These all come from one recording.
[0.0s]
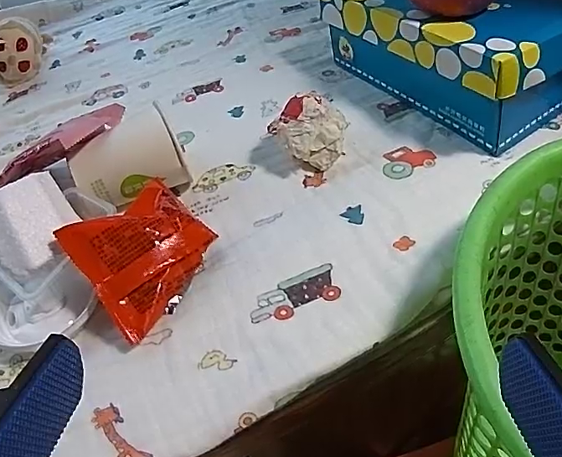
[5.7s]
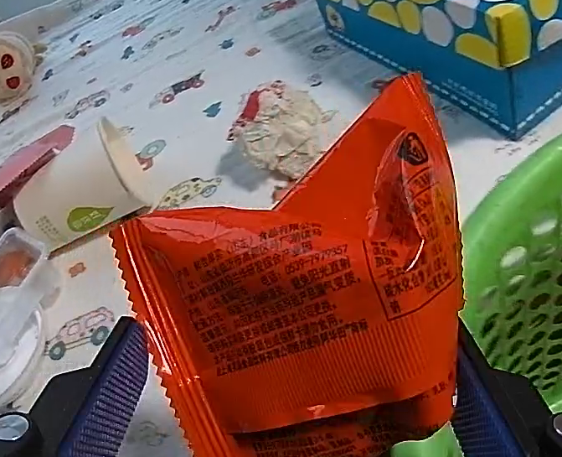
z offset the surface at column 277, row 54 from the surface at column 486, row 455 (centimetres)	35.9
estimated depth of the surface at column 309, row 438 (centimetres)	9.6
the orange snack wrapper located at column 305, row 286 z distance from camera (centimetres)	8.7
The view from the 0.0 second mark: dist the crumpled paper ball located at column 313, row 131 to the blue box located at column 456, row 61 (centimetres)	12.0
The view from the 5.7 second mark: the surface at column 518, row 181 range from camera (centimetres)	19.3
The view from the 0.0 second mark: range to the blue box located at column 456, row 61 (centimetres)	34.9
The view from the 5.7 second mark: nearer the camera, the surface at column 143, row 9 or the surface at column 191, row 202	surface at column 191, row 202
